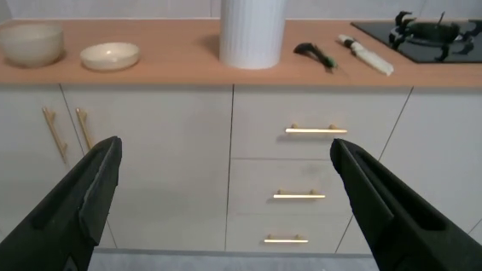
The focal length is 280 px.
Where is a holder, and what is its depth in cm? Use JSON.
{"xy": [252, 32], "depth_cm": 54.9}
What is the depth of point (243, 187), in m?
0.773
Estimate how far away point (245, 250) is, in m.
0.964
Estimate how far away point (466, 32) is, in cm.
77.7
